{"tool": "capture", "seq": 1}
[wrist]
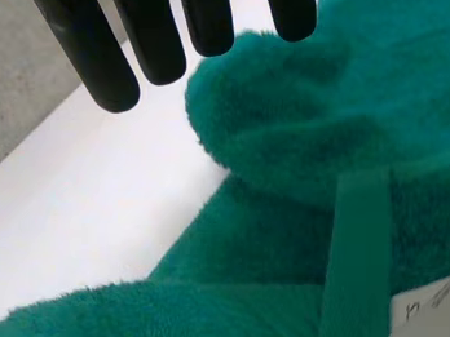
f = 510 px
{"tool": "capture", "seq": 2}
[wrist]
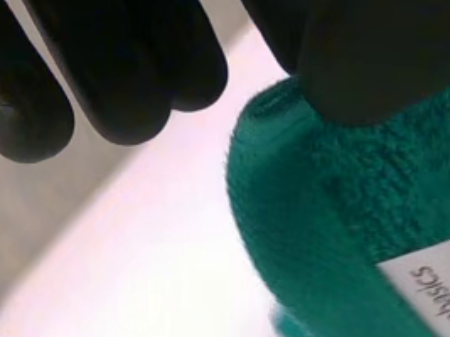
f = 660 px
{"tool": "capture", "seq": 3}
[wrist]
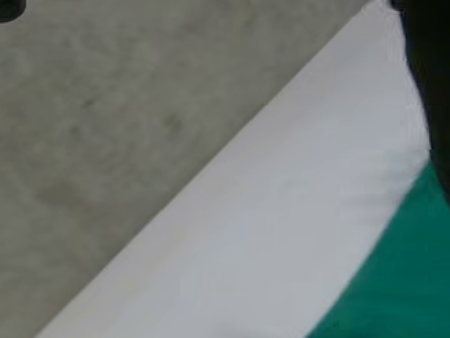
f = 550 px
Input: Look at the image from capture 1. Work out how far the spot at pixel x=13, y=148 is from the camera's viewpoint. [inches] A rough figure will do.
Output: 23 inches
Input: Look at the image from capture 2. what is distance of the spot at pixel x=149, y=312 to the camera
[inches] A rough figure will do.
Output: 21 inches
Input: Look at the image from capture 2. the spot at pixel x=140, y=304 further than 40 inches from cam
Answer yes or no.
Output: no
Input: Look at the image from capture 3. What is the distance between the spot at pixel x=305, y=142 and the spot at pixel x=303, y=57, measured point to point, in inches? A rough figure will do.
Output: 12 inches
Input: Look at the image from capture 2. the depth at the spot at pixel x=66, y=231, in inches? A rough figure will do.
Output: 30 inches
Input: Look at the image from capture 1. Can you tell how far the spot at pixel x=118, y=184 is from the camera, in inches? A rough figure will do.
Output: 15 inches
